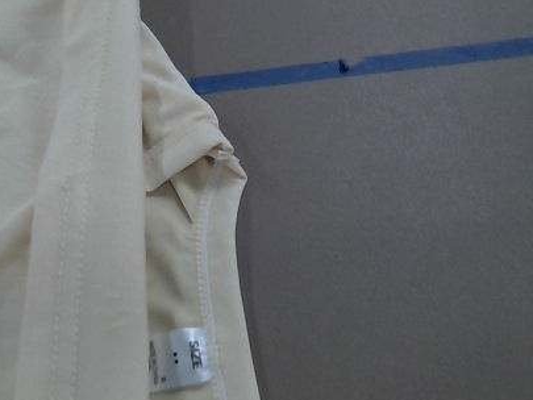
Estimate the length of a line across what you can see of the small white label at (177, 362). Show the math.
True span ≈ 2.2 cm
Edge pixels: (173, 329), (181, 388)
Span in the image = √((181 − 173)² + (388 − 329)²) = 60 px
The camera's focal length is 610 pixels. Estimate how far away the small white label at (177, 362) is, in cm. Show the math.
Depth = focal length × true span / span in the image = 610 × 2.2 / 60 = 22.4 cm
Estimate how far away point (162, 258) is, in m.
0.237
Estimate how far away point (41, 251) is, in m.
0.216
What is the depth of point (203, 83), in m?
0.275
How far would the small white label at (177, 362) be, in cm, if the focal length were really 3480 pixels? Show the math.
Depth = focal length × true span / span in the image = 3480 × 2.2 / 60 = 127.6 cm
